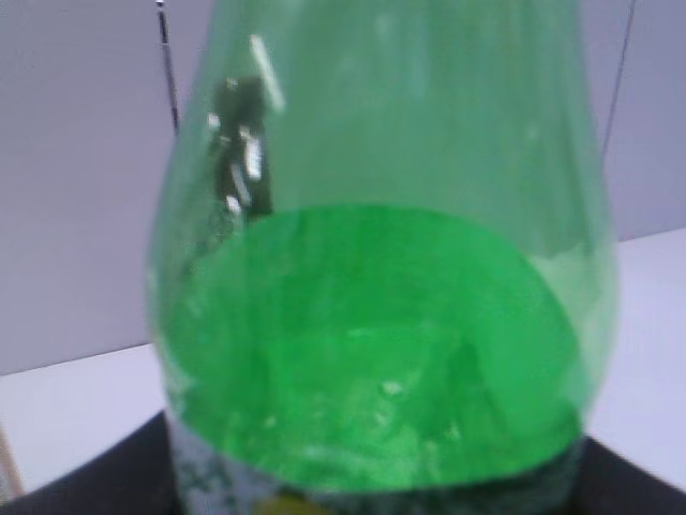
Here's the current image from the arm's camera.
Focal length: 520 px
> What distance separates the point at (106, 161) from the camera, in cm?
~32.4 cm.
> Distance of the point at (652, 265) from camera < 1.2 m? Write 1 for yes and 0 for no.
1
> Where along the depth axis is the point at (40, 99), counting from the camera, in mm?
~297 mm.
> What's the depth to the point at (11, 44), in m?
~0.282 m.
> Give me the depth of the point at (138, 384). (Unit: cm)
~34.4 cm.
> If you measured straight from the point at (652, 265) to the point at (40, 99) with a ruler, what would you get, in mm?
~501 mm.
